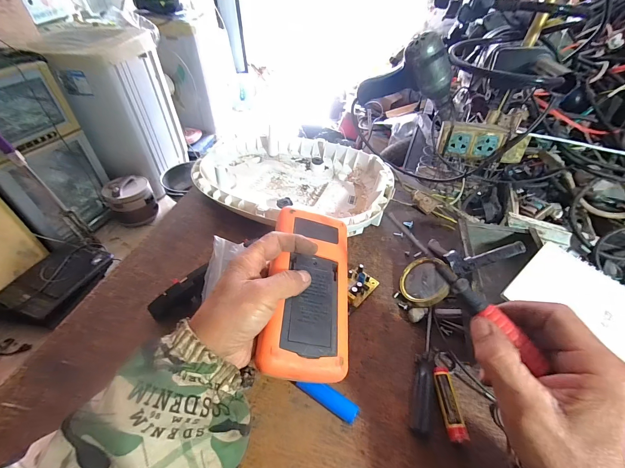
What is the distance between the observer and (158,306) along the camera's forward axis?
31.6 cm

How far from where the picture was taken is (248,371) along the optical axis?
0.258m

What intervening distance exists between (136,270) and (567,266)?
22.30 inches

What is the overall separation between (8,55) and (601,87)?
1.779m

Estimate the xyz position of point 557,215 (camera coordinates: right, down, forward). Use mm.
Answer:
(410, -31, 475)

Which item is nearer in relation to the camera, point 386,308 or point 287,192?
point 386,308

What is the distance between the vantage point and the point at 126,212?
1.463 meters

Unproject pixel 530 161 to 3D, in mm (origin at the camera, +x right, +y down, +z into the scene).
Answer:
(404, -134, 529)

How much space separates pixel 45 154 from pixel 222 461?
60.32 inches

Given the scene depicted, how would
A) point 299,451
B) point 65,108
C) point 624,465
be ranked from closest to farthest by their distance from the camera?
point 624,465
point 299,451
point 65,108

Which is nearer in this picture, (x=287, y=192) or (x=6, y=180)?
(x=287, y=192)

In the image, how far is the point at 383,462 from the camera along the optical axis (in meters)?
0.267

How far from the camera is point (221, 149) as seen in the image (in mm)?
559

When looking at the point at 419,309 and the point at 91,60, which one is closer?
the point at 419,309

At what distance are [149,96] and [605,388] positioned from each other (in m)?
1.908

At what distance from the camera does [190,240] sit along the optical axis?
1.420ft

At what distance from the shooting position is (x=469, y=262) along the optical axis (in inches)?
13.60

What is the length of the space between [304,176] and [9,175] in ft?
4.184

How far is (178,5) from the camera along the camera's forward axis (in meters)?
1.775

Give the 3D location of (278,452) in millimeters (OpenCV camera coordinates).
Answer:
(-32, 203, 264)

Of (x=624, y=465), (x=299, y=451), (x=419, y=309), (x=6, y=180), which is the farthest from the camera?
(x=6, y=180)

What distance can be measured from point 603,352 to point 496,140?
0.392 meters

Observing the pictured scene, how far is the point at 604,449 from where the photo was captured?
6.56 inches
